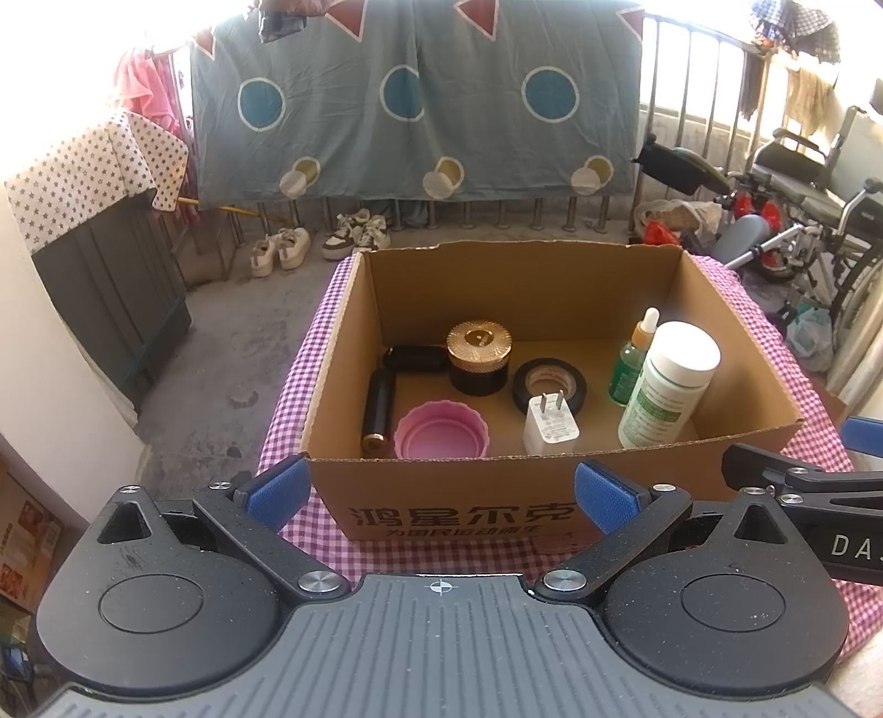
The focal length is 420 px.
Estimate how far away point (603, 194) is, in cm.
148.3
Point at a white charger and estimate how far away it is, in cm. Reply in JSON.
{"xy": [550, 427], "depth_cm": 27.8}
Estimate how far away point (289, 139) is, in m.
1.31
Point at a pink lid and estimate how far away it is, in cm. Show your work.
Position in the image: (436, 429)
Edge pixels: (395, 430), (487, 428)
Apparent span = sqrt((487 - 395)^2 + (430 - 428)^2) = 92 px
Physical span ≈ 7.0 cm
Distance from the camera = focal length * physical span / apparent span = 420 * 7.0 / 92 = 32.0 cm
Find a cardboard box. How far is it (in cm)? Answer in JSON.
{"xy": [568, 300], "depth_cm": 37.8}
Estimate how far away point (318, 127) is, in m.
1.29
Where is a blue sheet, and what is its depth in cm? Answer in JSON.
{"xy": [455, 100], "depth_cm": 124.5}
